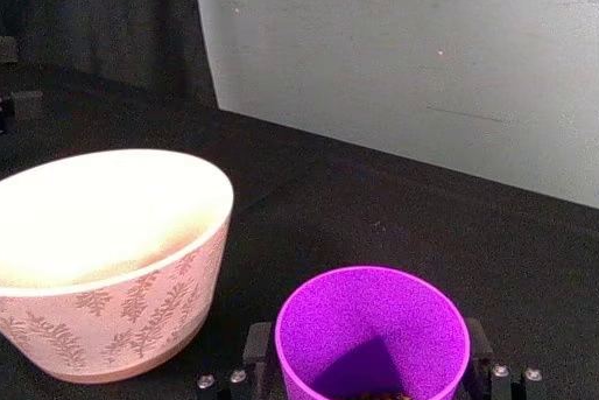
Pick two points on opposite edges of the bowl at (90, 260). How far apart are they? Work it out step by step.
True span ≈ 13.1 cm
Edge pixels: (97, 153), (97, 384)
Apparent span = 384 - 153 = 231 px
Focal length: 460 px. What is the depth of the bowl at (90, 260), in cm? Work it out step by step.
Depth = focal length · true span / apparent span = 460 · 13.1 / 231 = 26.1 cm
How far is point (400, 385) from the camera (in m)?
0.168
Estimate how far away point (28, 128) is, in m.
0.534
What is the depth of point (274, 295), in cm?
29.6
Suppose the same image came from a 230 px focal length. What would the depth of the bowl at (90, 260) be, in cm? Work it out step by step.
Depth = focal length · true span / apparent span = 230 · 13.1 / 231 = 13.0 cm
